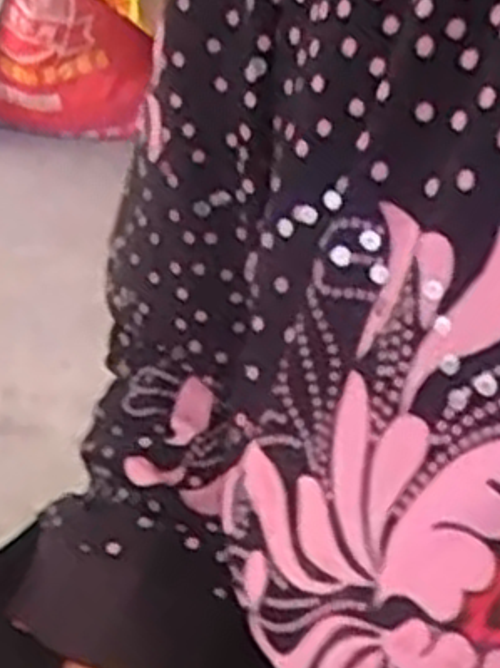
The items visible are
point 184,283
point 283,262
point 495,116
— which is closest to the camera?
point 495,116

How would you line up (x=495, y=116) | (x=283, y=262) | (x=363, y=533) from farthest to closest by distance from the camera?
(x=283, y=262)
(x=363, y=533)
(x=495, y=116)

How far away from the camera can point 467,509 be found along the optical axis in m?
0.195

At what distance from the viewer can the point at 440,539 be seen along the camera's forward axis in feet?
0.652

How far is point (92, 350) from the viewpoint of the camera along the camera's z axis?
3.717 ft

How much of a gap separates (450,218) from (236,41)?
0.322ft

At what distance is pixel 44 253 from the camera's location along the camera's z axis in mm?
1321

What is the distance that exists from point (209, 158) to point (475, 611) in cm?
14.1

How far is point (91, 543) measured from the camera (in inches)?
12.45

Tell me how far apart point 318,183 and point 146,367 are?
0.125 meters

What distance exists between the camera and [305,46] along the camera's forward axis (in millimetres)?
245

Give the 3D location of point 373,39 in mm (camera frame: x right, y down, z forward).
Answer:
(24, -56, 228)

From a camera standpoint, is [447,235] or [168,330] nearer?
[447,235]

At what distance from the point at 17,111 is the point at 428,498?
1452mm

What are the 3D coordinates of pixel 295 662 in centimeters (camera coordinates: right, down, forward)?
(0.9, 6.8, 23.4)

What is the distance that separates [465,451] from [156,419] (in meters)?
0.151

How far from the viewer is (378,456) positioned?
0.697ft

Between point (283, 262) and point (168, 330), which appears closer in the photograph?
point (283, 262)

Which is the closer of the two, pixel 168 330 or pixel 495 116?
pixel 495 116

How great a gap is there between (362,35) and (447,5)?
2.5 centimetres

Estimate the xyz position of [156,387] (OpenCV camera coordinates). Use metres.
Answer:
(-0.028, 0.016, 0.340)

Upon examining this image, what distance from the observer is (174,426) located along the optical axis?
12.96 inches

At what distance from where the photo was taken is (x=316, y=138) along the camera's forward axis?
0.786 ft
